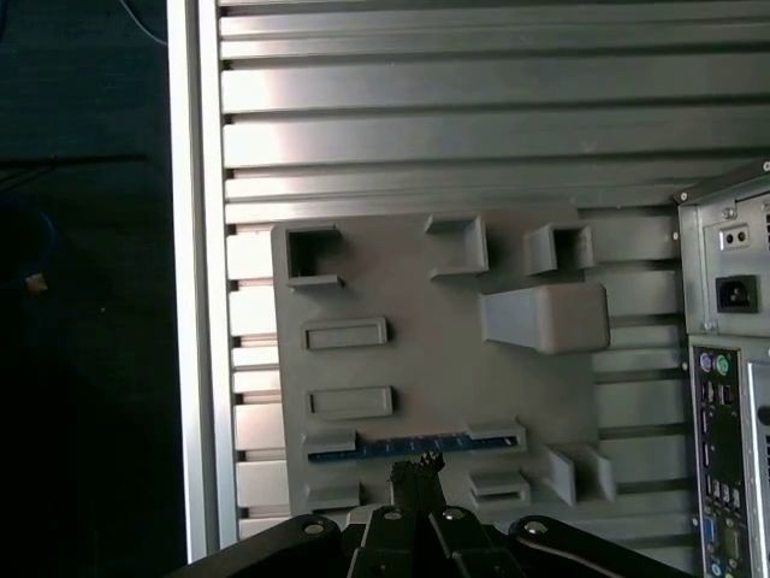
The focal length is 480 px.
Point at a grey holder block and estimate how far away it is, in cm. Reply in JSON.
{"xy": [551, 319], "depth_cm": 19.3}
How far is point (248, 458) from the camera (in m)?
0.34
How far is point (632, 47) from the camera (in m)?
0.35
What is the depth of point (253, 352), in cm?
33.5
